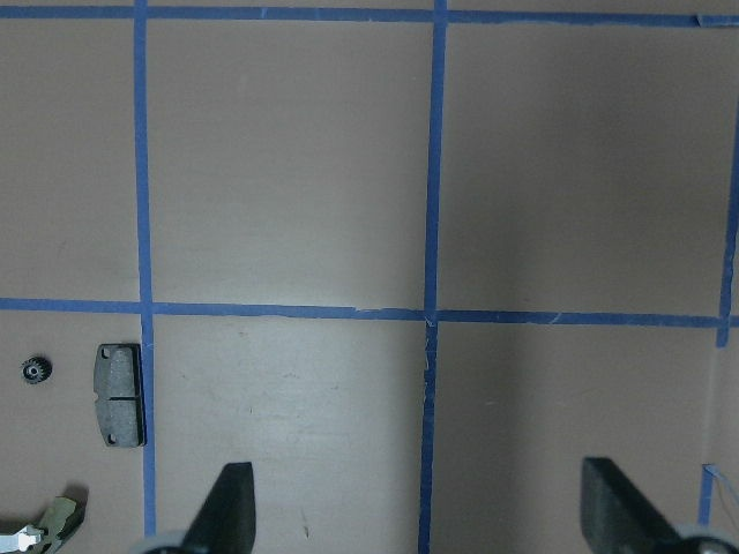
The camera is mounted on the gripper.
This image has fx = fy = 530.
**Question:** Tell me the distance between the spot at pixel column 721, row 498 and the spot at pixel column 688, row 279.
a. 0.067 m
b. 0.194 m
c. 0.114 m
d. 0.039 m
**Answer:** b. 0.194 m

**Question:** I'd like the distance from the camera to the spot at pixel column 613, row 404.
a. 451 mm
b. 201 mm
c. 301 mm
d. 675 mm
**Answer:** a. 451 mm

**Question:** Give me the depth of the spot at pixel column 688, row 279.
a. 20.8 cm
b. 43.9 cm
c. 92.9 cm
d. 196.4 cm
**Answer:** b. 43.9 cm

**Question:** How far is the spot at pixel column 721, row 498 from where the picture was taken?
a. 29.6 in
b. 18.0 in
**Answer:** b. 18.0 in

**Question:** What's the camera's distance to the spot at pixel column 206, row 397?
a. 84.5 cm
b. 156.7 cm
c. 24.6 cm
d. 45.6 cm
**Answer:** d. 45.6 cm

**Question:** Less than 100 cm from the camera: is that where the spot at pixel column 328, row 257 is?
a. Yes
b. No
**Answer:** a. Yes

